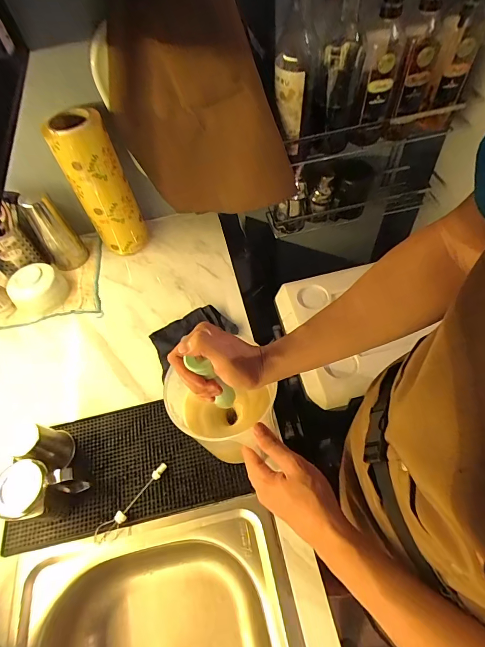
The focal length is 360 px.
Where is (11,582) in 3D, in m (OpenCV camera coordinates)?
(-0.343, 0.385, 0.534)

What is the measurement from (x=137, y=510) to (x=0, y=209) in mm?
652

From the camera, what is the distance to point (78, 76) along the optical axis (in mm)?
834

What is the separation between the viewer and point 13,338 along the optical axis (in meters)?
0.743

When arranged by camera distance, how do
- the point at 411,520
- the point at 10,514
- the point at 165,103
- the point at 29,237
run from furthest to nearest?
1. the point at 29,237
2. the point at 165,103
3. the point at 10,514
4. the point at 411,520

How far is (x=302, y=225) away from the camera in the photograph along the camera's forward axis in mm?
895

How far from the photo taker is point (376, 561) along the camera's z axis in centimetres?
32.0

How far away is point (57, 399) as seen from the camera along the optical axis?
0.676 meters

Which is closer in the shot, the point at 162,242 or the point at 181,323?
the point at 181,323

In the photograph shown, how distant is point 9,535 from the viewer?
0.561 m

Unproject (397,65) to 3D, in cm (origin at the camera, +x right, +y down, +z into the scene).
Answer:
(26.9, -44.6, 62.3)

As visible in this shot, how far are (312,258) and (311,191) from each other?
11.99 inches

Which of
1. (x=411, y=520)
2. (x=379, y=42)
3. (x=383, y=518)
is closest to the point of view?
(x=411, y=520)

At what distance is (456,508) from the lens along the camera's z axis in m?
0.226

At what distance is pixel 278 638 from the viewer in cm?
49.2

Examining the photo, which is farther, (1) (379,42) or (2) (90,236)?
(2) (90,236)

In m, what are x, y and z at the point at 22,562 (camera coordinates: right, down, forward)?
(-0.335, 0.364, 0.548)

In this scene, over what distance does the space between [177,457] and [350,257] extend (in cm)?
82.8

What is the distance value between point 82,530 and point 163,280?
51.6 centimetres

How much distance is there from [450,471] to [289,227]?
742mm

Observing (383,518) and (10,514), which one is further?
(10,514)

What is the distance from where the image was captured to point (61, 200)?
3.046ft

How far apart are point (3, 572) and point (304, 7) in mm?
973
